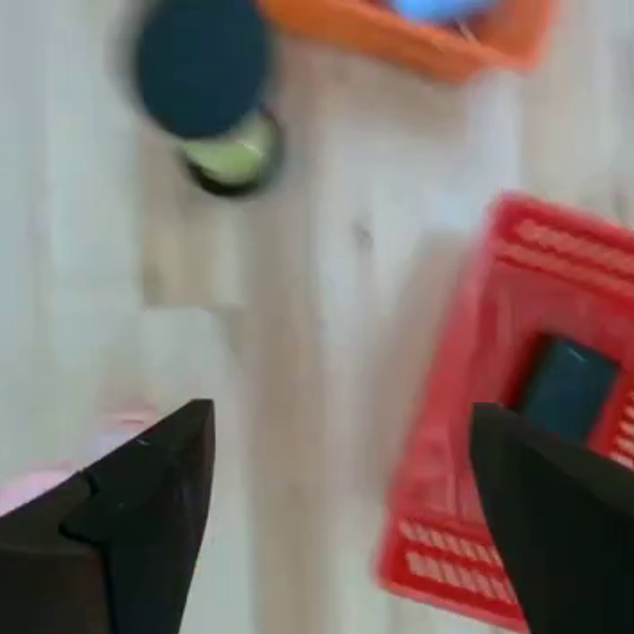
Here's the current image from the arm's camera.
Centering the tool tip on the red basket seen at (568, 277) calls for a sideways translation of 112 mm to the right.
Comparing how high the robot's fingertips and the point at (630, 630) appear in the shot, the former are higher.
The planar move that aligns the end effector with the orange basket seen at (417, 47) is 40 mm to the right and 79 mm up.
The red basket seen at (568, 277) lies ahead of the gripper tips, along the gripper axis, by 150 mm.
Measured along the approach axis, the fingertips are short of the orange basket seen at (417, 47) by 157 mm.
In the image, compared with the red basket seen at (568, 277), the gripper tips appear lower.
